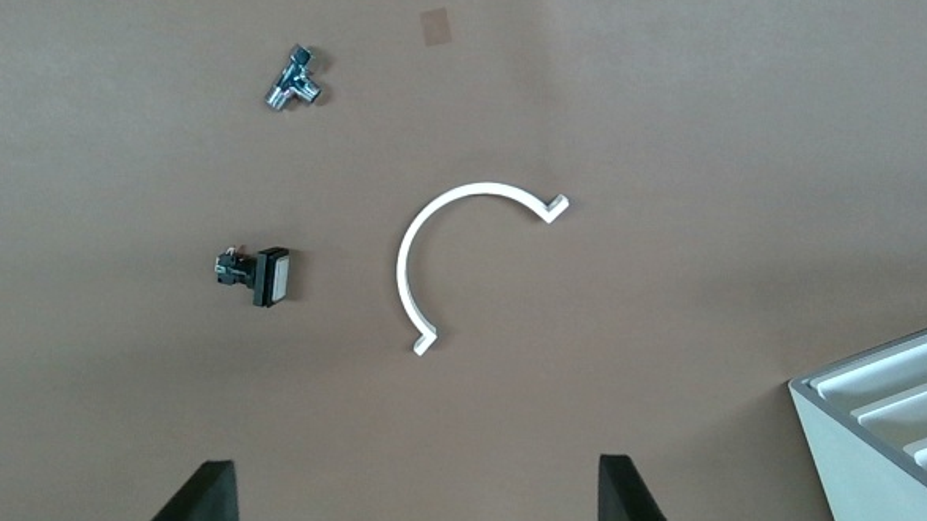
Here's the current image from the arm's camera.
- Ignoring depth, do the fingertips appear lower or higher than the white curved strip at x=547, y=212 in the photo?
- lower
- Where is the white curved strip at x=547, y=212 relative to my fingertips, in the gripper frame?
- 89 millimetres to the right; 52 millimetres up; 401 millimetres forward
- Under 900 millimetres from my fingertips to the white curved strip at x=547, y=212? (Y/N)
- Y
